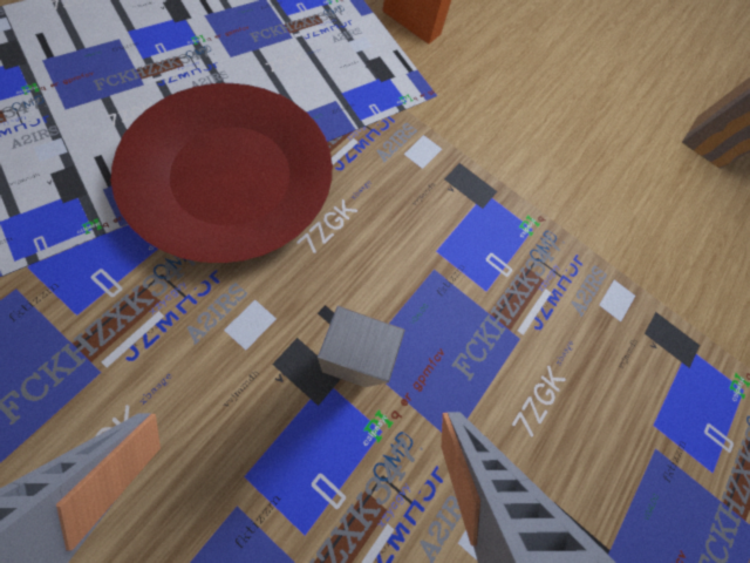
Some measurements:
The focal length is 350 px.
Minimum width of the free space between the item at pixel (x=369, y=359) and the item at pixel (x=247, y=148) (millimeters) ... 89
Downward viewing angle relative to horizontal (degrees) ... 71
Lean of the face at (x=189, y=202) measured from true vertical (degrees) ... 90
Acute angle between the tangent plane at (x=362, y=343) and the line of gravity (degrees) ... 90
